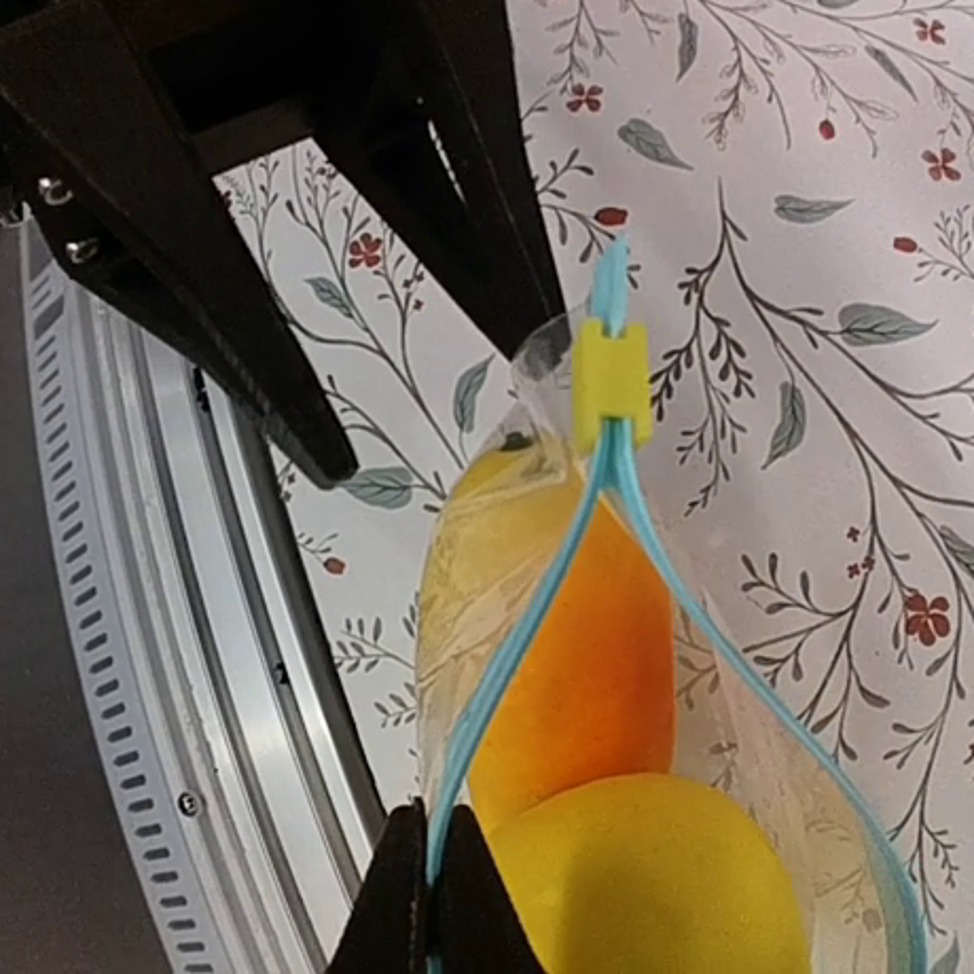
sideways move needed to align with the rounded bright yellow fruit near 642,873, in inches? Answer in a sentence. I need to move sideways to line up with the rounded bright yellow fruit near 642,873, and the move is 1.3 inches to the right.
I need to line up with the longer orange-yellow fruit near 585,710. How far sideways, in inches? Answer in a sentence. Seen from the wrist camera, the longer orange-yellow fruit near 585,710 is offset from the fingertips by 1.3 inches to the right.
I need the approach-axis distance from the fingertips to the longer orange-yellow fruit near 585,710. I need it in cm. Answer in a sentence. Ignoring sideways offset, the longer orange-yellow fruit near 585,710 is ahead of the fingertips along the gripper's pointing direction by 4.1 centimeters.
